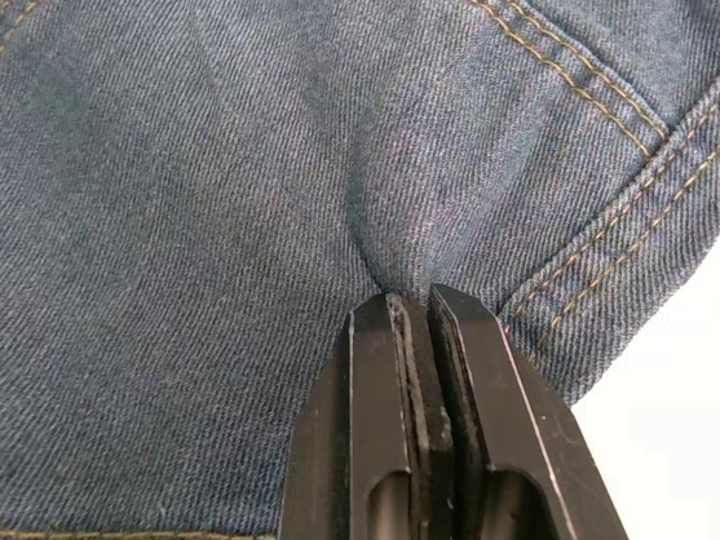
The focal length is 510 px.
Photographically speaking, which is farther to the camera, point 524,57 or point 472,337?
point 524,57

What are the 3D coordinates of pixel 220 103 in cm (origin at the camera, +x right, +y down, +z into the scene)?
(-3.0, -3.6, 11.0)

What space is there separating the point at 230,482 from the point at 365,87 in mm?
81

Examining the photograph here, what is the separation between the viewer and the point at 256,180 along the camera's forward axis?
107mm

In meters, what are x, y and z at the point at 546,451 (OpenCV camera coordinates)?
(0.021, 0.021, 0.057)

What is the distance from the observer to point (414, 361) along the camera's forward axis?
2.80 inches

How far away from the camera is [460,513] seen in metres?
0.06

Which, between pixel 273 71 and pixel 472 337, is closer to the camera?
pixel 472 337

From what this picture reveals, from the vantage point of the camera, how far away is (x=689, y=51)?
0.11m

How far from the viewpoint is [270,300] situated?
101 millimetres

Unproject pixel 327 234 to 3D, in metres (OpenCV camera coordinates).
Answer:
(-0.007, -0.007, 0.103)

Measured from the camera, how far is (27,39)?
0.11 m

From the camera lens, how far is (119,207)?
106 millimetres

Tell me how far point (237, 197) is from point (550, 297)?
6.6cm

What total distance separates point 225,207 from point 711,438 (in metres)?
0.11

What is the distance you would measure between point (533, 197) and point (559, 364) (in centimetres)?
3.4

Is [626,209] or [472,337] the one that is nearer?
[472,337]

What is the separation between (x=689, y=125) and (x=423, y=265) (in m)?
0.07

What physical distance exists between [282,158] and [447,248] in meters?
0.04

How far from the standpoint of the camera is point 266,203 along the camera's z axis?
106mm

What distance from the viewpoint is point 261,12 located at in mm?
116
